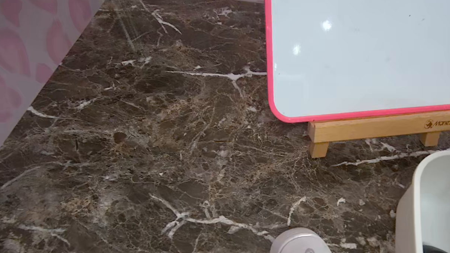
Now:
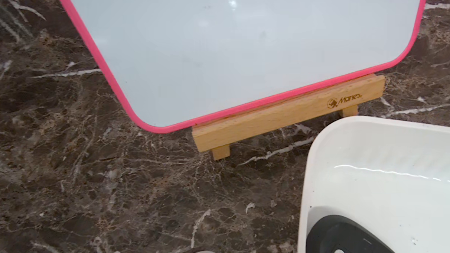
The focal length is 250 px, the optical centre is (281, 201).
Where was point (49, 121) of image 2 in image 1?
[175, 104]
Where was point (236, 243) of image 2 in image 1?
[328, 229]
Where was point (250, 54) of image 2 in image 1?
[374, 72]
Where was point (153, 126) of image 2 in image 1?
[282, 114]
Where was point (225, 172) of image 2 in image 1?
[320, 169]
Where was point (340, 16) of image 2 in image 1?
[449, 56]
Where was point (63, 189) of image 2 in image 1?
[181, 157]
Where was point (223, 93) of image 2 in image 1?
[343, 99]
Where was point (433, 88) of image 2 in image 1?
out of view
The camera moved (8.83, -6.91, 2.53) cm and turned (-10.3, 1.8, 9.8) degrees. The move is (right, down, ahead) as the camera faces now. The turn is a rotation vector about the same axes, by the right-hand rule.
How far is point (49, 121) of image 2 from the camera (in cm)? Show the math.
Same point in image 1: (175, 104)
Lens distortion: small, but non-square pixels can throw off triangulation
Estimated depth ≈ 28.7 cm
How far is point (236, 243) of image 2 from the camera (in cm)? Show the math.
Same point in image 1: (328, 229)
Lens distortion: small
With the camera's turn undone = (328, 229) rotated by (10.3, -1.8, -9.8) degrees = (320, 176)
Disparity in x = 320 - 236 = 84 px
Pixels from centre = 320 - 281 = 39 px
Depth = (focal length × move right - pixels from centre × move ahead) / disparity = (250 × 8.83 - 39 × 2.53) / 84 = (2207.5 - 98.67) / 84 = 2108.83 / 84 = 25.1 cm
